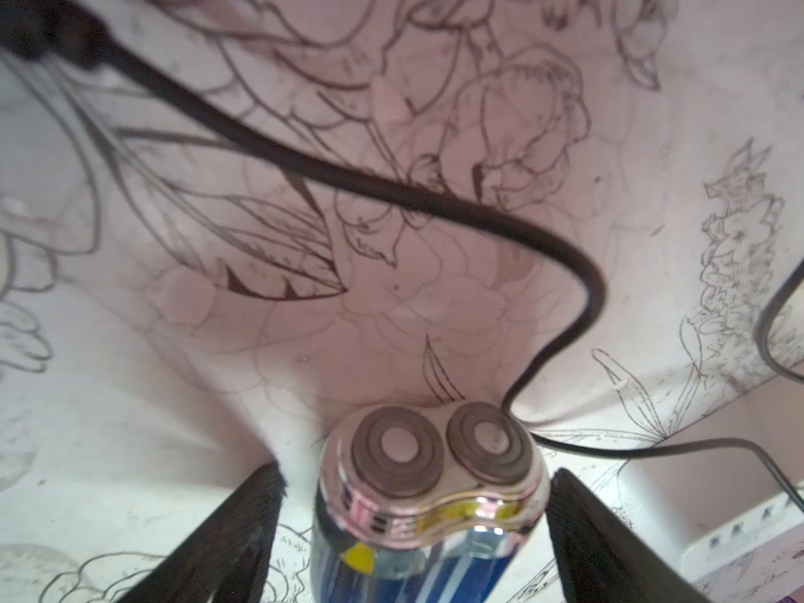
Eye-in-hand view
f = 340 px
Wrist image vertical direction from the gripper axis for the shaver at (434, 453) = Up.
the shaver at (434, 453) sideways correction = 0.004 meters right.
